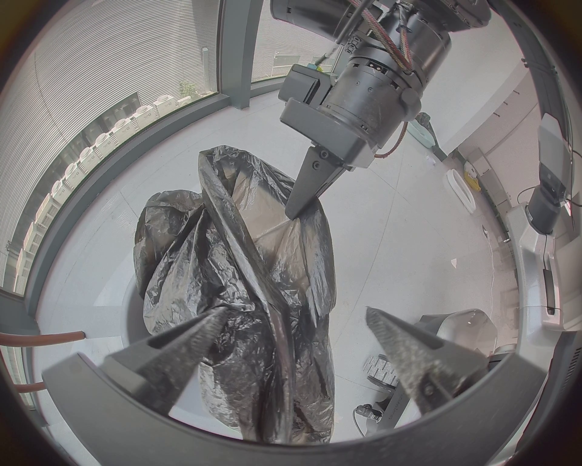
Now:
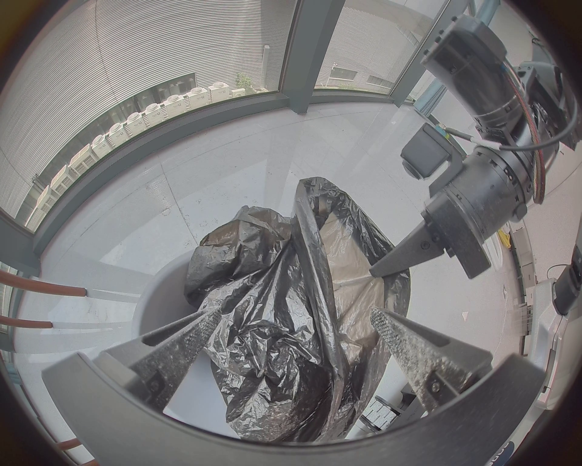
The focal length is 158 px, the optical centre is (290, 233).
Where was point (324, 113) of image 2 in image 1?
[267, 103]
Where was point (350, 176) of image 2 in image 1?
[302, 157]
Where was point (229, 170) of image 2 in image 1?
[184, 179]
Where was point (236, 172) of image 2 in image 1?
[191, 180]
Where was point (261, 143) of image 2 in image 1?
[209, 147]
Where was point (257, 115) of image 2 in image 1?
[201, 121]
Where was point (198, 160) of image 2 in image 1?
[154, 178]
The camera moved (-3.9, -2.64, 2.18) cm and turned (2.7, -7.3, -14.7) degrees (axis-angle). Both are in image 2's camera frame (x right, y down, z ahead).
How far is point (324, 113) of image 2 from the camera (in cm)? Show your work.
Same point in image 1: (267, 103)
Lens distortion: too large to triangulate
Depth ~ 71.5 cm
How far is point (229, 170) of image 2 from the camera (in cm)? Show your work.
Same point in image 1: (184, 179)
Lens distortion: too large to triangulate
Depth ~ 46.5 cm
